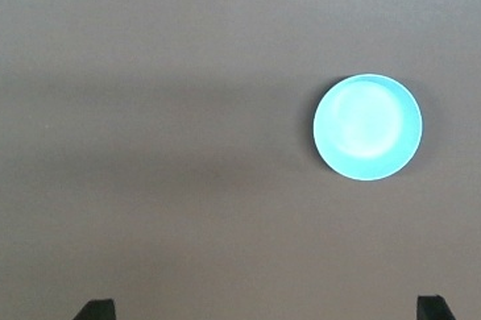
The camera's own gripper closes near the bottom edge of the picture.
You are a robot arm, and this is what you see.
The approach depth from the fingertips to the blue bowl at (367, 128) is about 43.2 centimeters.
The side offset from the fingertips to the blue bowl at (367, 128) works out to 9.1 centimeters to the right.
